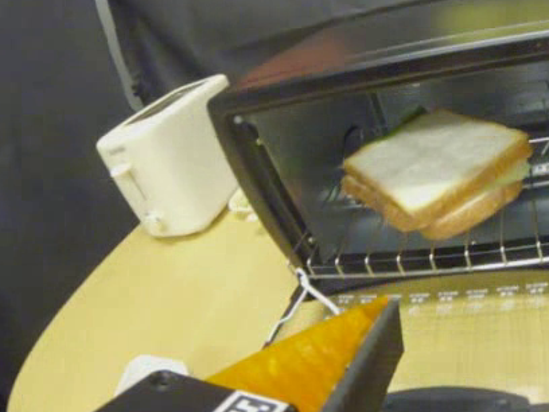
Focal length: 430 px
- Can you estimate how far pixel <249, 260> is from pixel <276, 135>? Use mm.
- It comes to 192 mm.
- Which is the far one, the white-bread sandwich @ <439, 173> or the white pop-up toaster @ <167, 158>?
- I think the white pop-up toaster.
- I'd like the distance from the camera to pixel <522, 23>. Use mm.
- The camera is 181 mm from pixel <522, 23>.
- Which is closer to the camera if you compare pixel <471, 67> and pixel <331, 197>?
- Pixel <471, 67> is in front.
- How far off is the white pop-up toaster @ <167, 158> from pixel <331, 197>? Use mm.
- Somewhere around 236 mm.
